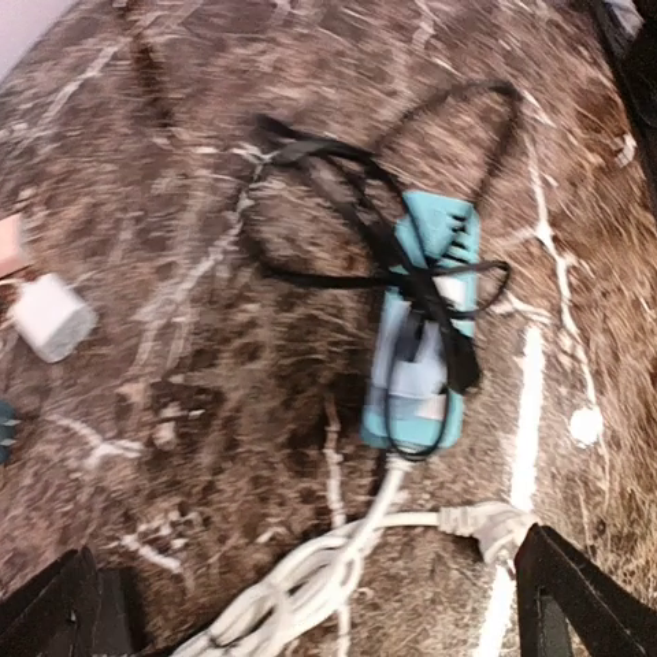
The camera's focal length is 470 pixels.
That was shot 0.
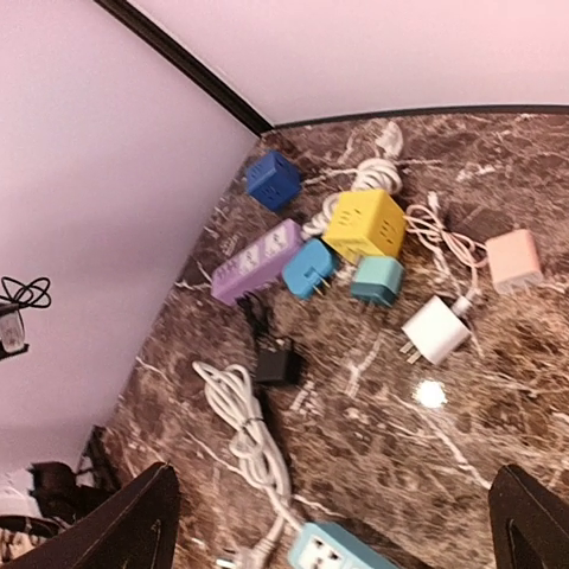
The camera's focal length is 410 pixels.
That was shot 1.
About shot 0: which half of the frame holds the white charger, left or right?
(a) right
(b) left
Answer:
(b) left
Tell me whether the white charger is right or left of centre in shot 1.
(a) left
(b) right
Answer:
(b) right
